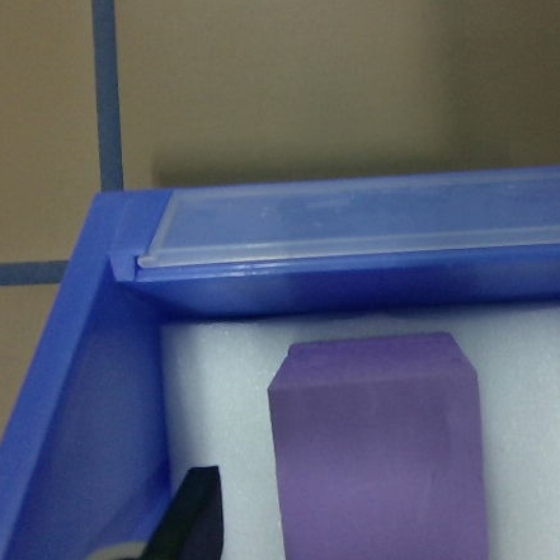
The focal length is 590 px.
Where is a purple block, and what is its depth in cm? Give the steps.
Location: (380, 459)
Endpoints: (275, 461), (482, 450)
Span in the image = √((482 − 275)² + (461 − 450)²) = 207 px
Real span ≈ 6.0 cm
Depth = focal length × real span / span in the image = 590 × 6.0 / 207 = 17.1 cm
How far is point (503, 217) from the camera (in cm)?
19.5
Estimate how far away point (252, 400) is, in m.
0.227
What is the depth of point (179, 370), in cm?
22.7
